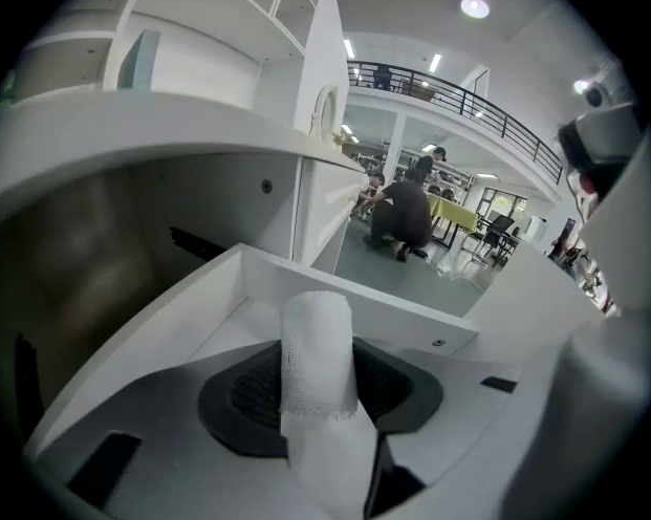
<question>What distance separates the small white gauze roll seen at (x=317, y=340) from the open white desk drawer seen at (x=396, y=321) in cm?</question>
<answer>approximately 10.8 centimeters</answer>
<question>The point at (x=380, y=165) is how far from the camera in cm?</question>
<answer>approximately 369.8 centimeters</answer>
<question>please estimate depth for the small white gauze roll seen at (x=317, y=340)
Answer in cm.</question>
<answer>approximately 7.8 centimeters</answer>
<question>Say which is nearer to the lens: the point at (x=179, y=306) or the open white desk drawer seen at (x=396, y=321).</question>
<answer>the point at (x=179, y=306)</answer>
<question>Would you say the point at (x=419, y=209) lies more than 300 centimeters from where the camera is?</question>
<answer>nope</answer>
